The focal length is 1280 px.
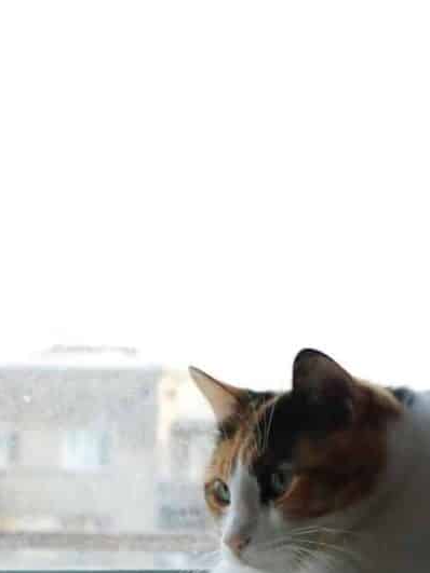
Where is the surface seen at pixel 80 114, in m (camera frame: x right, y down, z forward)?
(-0.14, -0.17, 1.29)

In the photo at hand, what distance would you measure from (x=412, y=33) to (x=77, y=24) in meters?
0.40

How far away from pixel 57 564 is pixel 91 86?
18.8 inches

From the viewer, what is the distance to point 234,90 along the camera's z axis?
136 cm

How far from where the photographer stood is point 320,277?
138cm

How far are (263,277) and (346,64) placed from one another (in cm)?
27

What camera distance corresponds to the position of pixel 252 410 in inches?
43.7

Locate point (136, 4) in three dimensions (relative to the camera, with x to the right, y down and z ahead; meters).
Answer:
(-0.08, -0.29, 1.33)

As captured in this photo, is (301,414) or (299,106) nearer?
(301,414)

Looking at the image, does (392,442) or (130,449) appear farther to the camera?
(130,449)

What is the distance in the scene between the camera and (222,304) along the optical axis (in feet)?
4.37

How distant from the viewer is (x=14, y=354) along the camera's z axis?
48.9 inches

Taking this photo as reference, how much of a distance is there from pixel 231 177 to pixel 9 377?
318 millimetres

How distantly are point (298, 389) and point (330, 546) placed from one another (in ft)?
0.45

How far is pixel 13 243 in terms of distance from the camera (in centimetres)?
126

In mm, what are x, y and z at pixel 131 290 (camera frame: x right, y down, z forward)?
(-85, 4, 1297)

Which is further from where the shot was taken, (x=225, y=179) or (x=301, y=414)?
(x=225, y=179)

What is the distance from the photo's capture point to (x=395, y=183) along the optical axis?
1.45 meters

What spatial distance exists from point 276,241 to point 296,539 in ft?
1.41

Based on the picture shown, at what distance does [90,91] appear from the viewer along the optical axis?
130 cm

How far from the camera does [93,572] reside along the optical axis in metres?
1.25
